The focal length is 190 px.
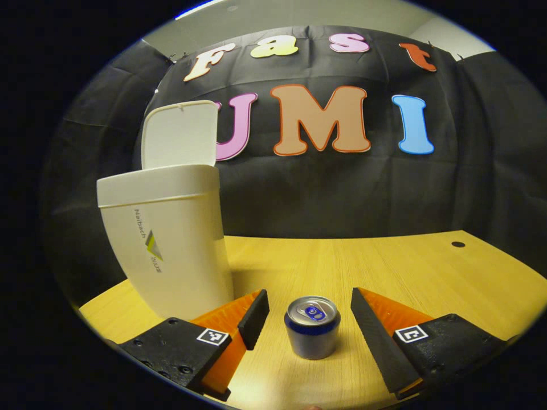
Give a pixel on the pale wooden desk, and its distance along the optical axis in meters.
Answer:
[400, 267], 0.338 meters

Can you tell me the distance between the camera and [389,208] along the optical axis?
53.1cm

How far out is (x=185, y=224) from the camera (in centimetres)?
21.5

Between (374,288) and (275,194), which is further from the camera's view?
(275,194)

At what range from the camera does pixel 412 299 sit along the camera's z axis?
0.716 ft

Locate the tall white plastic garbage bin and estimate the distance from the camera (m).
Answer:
(169, 250), 0.213 m

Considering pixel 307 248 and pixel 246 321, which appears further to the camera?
pixel 307 248

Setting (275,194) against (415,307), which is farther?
(275,194)

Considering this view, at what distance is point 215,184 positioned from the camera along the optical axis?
0.28 m

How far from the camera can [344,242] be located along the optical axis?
561 millimetres

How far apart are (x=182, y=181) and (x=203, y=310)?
0.24 metres

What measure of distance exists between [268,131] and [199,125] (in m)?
0.30

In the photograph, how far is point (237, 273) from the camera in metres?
0.43

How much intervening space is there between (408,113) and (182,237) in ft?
2.44

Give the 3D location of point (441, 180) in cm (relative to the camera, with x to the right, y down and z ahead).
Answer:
(58.4, -10.6, 42.6)

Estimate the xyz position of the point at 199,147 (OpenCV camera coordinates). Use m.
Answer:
(-0.171, -0.142, 0.363)

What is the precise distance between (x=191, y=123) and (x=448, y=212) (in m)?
0.88

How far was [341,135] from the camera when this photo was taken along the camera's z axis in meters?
0.52

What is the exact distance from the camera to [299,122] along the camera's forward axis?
0.54 metres
